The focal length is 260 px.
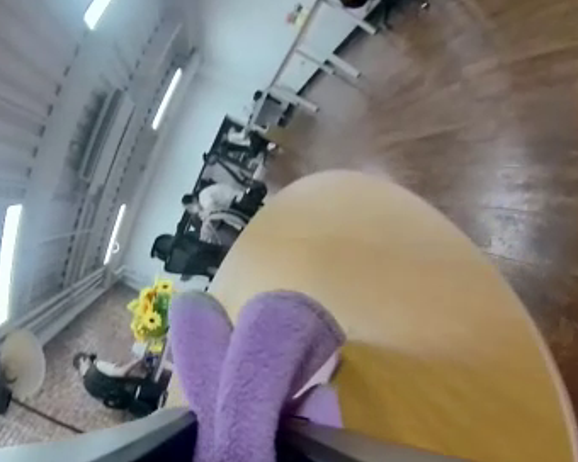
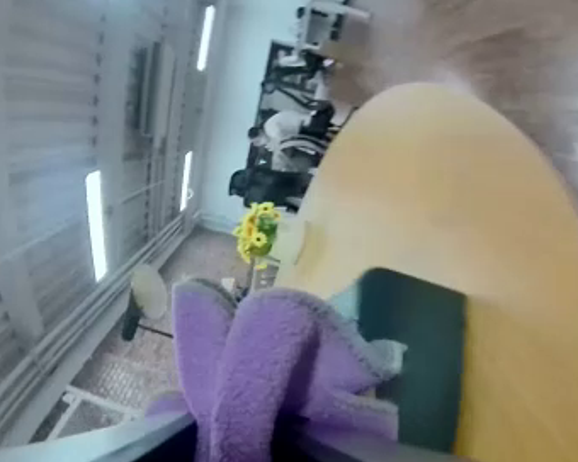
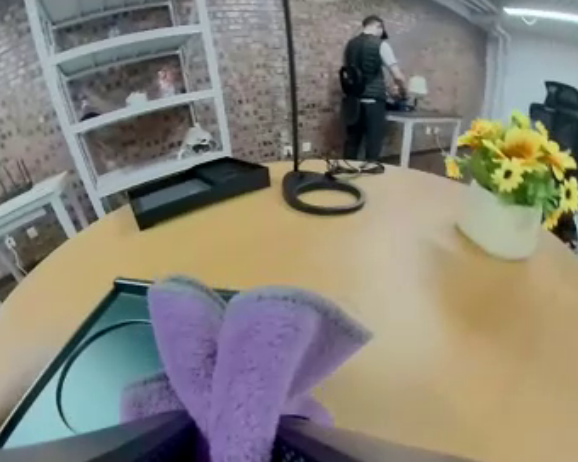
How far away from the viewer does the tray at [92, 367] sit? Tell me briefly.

About 0.11m from the camera.

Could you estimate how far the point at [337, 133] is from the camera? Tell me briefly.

Roughly 3.15m.

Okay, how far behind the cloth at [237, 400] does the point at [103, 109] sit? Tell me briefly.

Depth difference is 1.70m.

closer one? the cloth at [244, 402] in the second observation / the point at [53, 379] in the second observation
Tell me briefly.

The closer one is the cloth at [244, 402] in the second observation.

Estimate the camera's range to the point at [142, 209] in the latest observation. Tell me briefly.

Looks like 0.54m.

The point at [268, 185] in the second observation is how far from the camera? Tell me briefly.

The depth is 2.30m.

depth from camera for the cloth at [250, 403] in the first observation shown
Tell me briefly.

It's roughly 0.07m from the lens.

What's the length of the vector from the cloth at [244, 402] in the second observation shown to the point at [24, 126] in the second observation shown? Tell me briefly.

I'd say 2.86m.

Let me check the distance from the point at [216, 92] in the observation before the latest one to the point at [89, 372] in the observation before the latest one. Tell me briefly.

That's roughly 5.16m.

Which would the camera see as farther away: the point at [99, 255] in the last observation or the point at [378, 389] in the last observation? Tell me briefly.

Farther: the point at [99, 255] in the last observation

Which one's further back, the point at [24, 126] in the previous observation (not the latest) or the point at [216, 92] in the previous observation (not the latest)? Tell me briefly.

The point at [216, 92] in the previous observation (not the latest) lies farther out.

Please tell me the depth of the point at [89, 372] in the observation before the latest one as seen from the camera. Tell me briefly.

The camera is 2.06m from the point at [89, 372] in the observation before the latest one.

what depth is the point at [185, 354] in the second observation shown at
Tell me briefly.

Its depth is about 0.08m.

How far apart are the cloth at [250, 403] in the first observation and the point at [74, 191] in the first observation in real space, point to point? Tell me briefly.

Looks like 4.48m.

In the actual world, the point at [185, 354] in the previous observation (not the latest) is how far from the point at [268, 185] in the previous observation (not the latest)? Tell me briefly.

I'd say 2.26m.

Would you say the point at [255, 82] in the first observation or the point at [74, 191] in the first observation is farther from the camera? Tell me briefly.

The point at [255, 82] in the first observation is further away.

